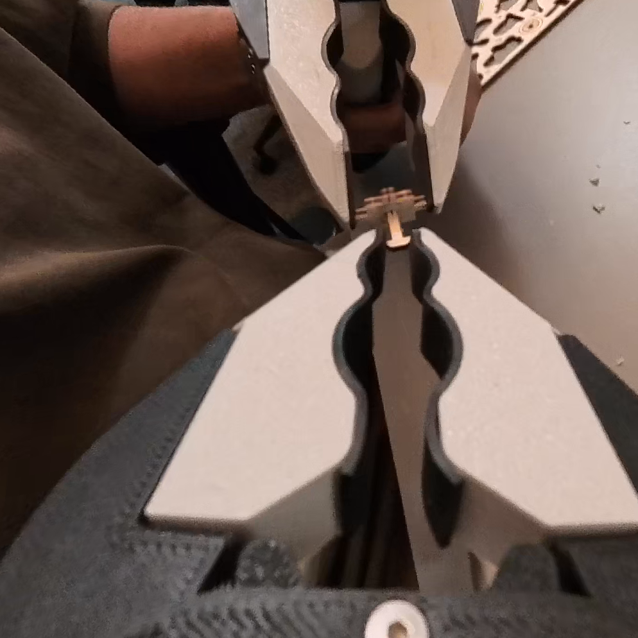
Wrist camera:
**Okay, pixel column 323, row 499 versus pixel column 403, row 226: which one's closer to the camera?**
pixel column 323, row 499

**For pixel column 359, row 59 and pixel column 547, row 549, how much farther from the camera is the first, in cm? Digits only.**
15.6

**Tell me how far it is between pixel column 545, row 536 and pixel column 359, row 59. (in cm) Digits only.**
20.8

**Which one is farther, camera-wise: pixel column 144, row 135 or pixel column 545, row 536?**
pixel column 144, row 135

